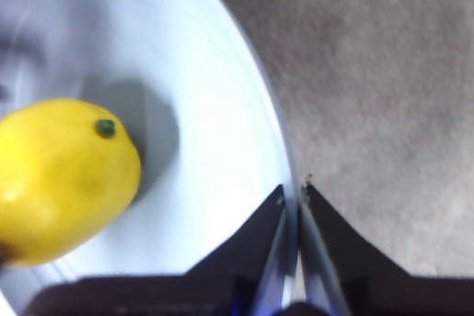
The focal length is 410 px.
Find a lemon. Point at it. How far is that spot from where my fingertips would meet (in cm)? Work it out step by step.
Where the fingertips would meet: at (297, 214), depth ≈ 12.3 cm
Lemon: at (66, 170), depth ≈ 15.6 cm
Forward = object depth - fingertip depth = 15.6 - 12.3 = 3.3 cm
Right of the fingertips ≈ -8.6 cm
Down from the fingertips ≈ -0.9 cm
Straight-line distance = √(forward² + right² + down²) = √(3.3² + (-8.6)² + (-0.9)²) = 9.3 cm
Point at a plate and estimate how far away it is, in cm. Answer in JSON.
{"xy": [107, 21], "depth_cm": 17.3}
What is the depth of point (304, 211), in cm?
11.0
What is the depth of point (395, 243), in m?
0.213
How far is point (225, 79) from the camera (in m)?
0.150
